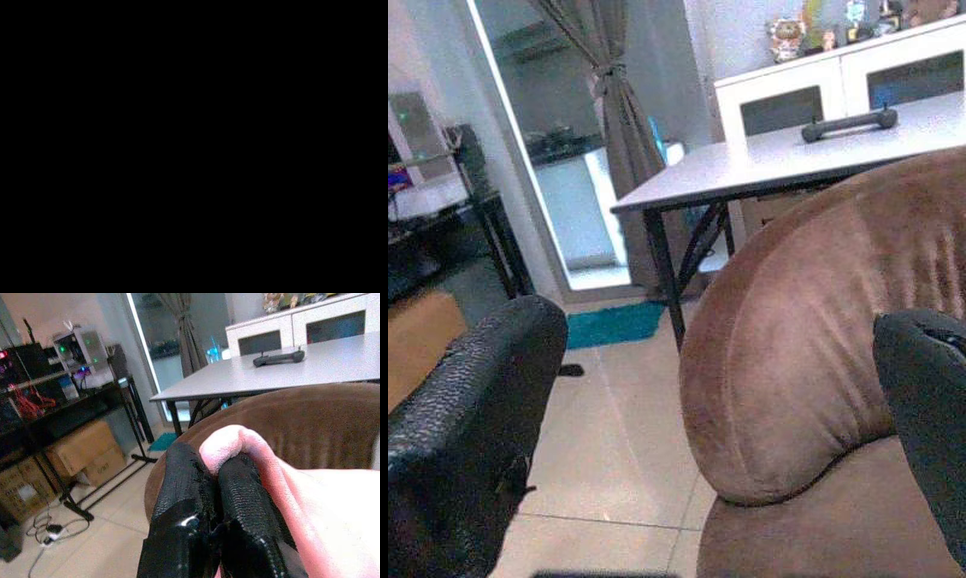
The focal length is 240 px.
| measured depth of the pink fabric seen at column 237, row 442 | 84 mm |
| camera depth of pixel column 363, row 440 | 507 mm |
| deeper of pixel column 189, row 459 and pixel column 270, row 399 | pixel column 270, row 399 |
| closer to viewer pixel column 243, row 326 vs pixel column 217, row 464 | pixel column 217, row 464 |
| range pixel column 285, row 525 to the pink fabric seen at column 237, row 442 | 31 mm |
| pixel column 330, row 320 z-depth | 1099 mm |
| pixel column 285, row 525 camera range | 62 mm |
